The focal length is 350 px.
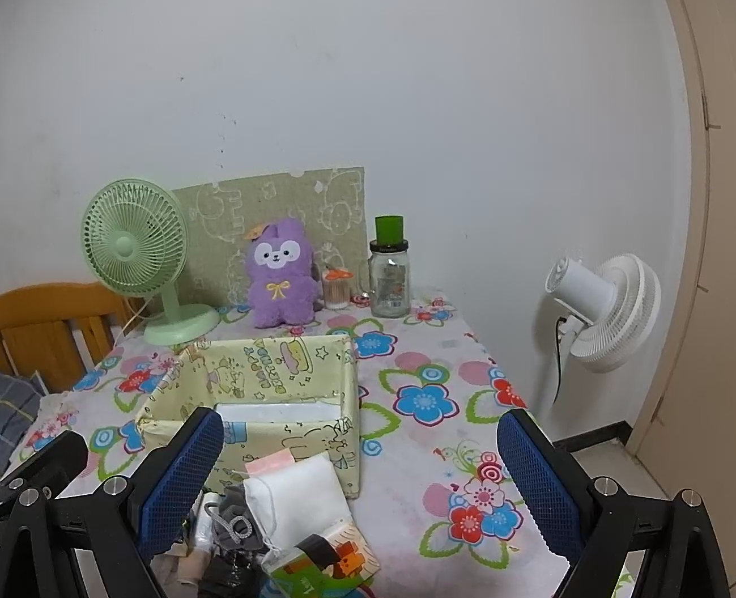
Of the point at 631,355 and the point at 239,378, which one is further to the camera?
the point at 631,355

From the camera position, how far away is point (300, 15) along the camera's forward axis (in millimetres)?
553

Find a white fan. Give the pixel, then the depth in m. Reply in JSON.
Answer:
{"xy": [605, 311], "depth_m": 0.639}

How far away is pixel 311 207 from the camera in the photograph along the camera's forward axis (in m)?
0.71

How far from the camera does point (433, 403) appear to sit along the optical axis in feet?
1.36

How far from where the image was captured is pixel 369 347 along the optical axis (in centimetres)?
55.6

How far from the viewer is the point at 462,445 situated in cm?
34.2

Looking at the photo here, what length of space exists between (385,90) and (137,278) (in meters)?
0.60

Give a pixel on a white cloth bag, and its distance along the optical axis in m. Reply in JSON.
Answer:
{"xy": [294, 493], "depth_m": 0.217}

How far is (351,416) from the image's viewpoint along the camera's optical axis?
25.9 centimetres

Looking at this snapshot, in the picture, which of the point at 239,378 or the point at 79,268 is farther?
the point at 79,268

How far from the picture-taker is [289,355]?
1.267 ft

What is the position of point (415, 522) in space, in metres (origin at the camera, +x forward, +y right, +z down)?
(0.255, 0.042, 0.192)

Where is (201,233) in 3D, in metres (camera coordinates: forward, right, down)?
(0.706, -0.369, -0.148)

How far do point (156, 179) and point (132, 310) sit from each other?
1.024 feet

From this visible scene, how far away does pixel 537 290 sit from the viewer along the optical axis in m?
0.83

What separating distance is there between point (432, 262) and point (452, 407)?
435mm

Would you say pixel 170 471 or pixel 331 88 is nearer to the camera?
pixel 170 471

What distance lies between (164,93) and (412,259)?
0.69m
